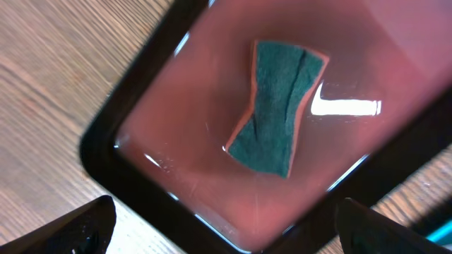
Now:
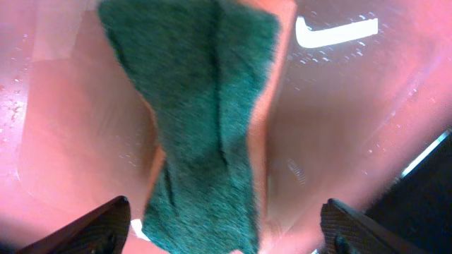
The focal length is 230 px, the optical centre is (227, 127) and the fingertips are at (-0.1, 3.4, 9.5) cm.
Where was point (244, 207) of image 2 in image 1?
[287, 145]
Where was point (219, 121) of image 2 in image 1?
[290, 95]
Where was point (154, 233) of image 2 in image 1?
[236, 149]
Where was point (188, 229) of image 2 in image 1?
[261, 146]
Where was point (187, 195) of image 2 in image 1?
[267, 124]
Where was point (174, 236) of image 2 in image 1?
[250, 151]
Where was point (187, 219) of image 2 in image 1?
[262, 140]
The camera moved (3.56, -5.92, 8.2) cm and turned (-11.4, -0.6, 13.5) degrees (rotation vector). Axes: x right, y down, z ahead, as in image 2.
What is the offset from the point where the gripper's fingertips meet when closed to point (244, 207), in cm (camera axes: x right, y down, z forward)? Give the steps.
Match in image 1: (287, 145)
Lens distortion: small
With the camera's turn undone = (287, 145) rotated by (11.4, 0.6, -13.5) degrees = (287, 84)
Parallax in y = 84 - 207 = -123 px
Pixels from centre = 84 - 127 = -43 px
Depth = (focal length * move down - pixels from centre * move ahead) / parallax = (230 * (-5.92) - (-43) * 8.2) / (-123) = (-1361.6 - (-352.6)) / (-123) = -1009 / (-123) = 8.2 cm
Right of the camera = (x - centre x) * depth / focal length = (244 - 227) * 8.2 / 230 = 0.6 cm
Down from the camera = (y - centre y) * depth / focal length = (207 - 127) * 8.2 / 230 = 2.9 cm
From the fingertips = (right, down, depth) - fingertips = (0.6, 2.9, 8.2) - (-0.1, 3.4, 9.5) = (0.7, -0.5, -1.3) cm
Would closing now pinch that exact spot? maybe
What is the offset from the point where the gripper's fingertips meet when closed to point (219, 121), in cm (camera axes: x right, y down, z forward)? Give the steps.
Match in image 1: (290, 95)
Lens distortion: small
With the camera's turn undone = (290, 95) rotated by (11.4, 0.6, -13.5) degrees = (281, 31)
Parallax in y = 31 - 121 = -90 px
Pixels from centre = 31 - 127 = -96 px
Depth = (focal length * move down - pixels from centre * move ahead) / parallax = (230 * (-5.92) - (-96) * 8.2) / (-90) = (-1361.6 - (-787.2)) / (-90) = -574.4 / (-90) = 6.4 cm
Right of the camera = (x - centre x) * depth / focal length = (219 - 227) * 6.4 / 230 = -0.2 cm
Down from the camera = (y - centre y) * depth / focal length = (121 - 127) * 6.4 / 230 = -0.2 cm
From the fingertips = (right, down, depth) - fingertips = (-0.2, -0.2, 6.4) - (-0.1, 3.4, 9.5) = (-0.1, -3.6, -3.1) cm
Would closing now pinch that exact spot? no
